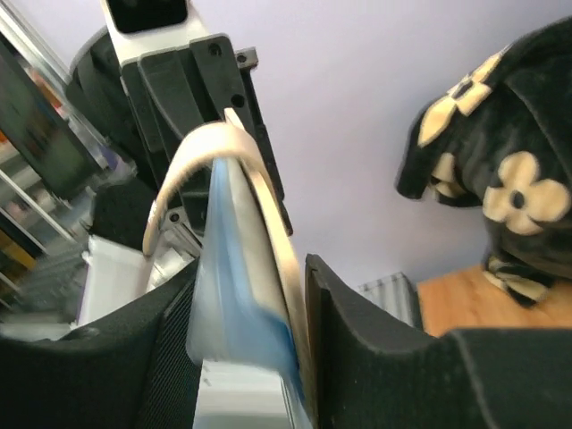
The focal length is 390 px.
Prompt: Which has more distance from the camera: the point at (425, 315) or the point at (192, 111)?
Response: point at (425, 315)

Prompt: Which has more distance from the camera: the point at (155, 145) or the point at (51, 189)?
Response: point at (51, 189)

Prompt: Which has more distance from the camera: the point at (525, 305) or the point at (383, 172)?
Response: point at (383, 172)

Prompt: Estimate the camera's range to the point at (44, 143). In inches, please.
Response: 23.1

